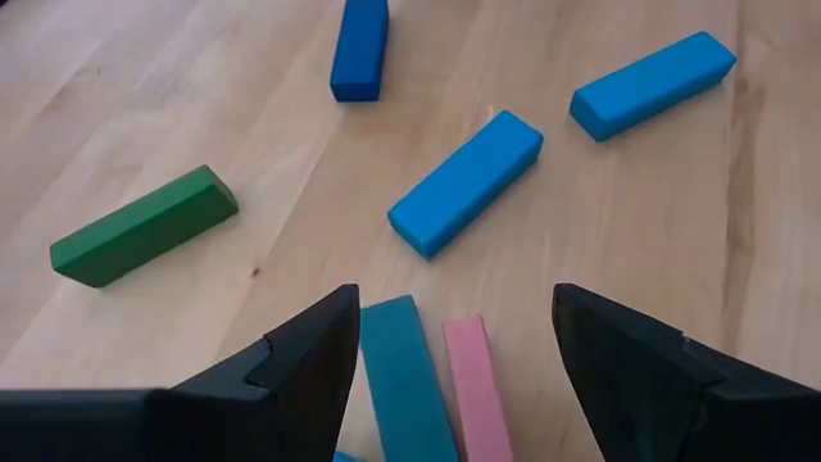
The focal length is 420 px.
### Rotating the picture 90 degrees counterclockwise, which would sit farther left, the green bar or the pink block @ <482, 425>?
The green bar

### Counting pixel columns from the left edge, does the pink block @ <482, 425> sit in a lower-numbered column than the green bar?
No

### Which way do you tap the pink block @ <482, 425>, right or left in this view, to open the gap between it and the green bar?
Right

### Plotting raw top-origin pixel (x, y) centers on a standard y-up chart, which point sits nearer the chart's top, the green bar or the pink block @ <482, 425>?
The pink block

